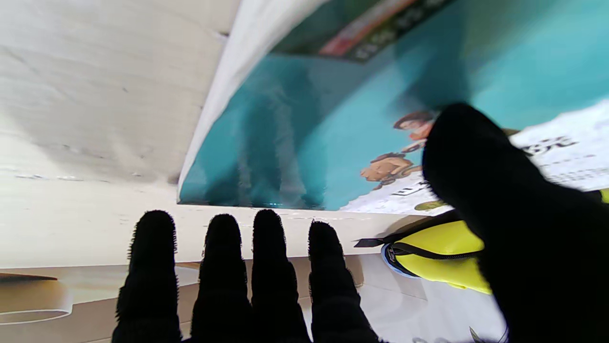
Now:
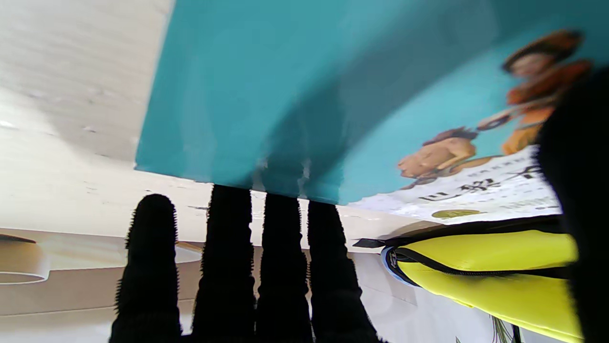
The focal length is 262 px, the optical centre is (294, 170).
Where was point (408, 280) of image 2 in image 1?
[407, 272]
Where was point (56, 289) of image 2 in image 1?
[80, 322]
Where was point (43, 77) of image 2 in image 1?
[113, 144]
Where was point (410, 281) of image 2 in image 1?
[409, 273]
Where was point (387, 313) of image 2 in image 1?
[398, 310]
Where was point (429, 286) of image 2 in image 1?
[425, 274]
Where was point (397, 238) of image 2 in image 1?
[393, 235]
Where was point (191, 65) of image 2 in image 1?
[218, 129]
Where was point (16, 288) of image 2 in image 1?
[43, 324]
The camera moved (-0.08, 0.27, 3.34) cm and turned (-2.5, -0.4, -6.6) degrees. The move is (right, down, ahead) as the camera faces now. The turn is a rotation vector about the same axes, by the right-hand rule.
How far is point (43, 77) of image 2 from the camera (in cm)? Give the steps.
Same point in image 1: (113, 144)
Lens distortion: small
With the camera's turn undone = (113, 144) rotated by (2.5, 0.4, 6.6) degrees = (119, 112)
Parallax in x = 119 - 43 = 76 px
Pixels from centre = 119 - 294 = -175 px
Depth = (focal length * move right - pixels from centre * move ahead) / parallax = (262 * (-0.08) - (-175) * 3.34) / 76 = (-20.96 - (-584.5)) / 76 = 563.54 / 76 = 7.4 cm
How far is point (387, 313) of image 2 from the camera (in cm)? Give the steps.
Same point in image 1: (398, 310)
Lens distortion: small
With the camera's turn undone = (398, 310) rotated by (2.5, 0.4, 6.6) degrees = (382, 307)
Parallax in y = 307 - 313 = -6 px, too small to triangulate
Depth ≈ 66.9 cm
